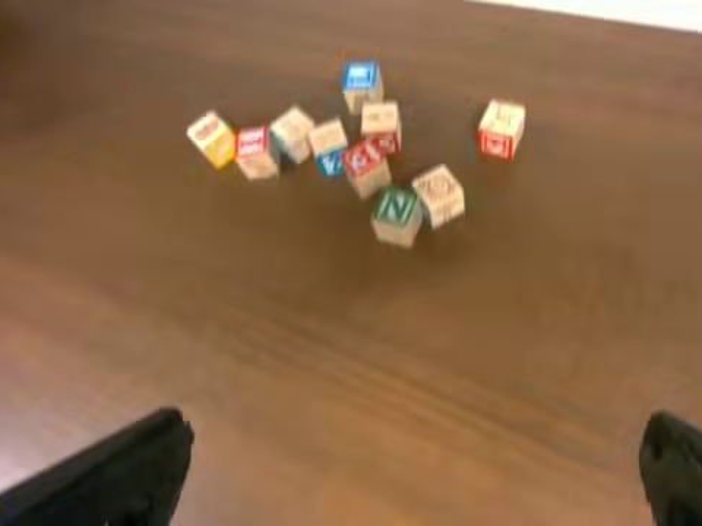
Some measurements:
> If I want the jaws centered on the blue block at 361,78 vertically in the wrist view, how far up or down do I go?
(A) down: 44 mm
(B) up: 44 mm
B
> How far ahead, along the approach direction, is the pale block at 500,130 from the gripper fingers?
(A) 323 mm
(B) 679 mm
A
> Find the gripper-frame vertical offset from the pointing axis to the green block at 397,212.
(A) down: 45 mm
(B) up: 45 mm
A
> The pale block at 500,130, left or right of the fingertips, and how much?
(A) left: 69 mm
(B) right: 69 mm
B
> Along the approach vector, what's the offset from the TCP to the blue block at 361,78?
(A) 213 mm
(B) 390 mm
B
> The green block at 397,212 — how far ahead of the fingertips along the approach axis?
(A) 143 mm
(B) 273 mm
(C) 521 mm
B
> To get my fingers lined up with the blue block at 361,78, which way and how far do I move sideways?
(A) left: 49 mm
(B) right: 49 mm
A
